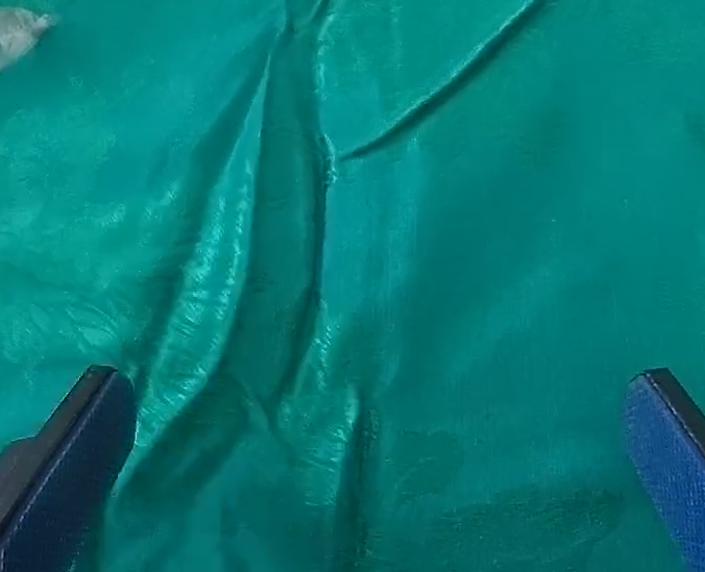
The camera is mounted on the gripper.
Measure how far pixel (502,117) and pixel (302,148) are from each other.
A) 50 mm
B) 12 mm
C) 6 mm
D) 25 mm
A
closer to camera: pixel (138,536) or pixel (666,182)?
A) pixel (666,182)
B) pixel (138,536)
B
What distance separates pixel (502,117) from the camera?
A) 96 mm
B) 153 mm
B
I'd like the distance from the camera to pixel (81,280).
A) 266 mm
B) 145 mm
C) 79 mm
B
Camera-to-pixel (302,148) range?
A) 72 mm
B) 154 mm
B
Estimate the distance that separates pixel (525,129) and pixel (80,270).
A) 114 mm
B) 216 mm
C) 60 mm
A
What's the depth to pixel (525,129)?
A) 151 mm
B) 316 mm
A
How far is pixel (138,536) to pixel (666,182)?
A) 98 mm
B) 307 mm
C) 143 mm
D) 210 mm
C
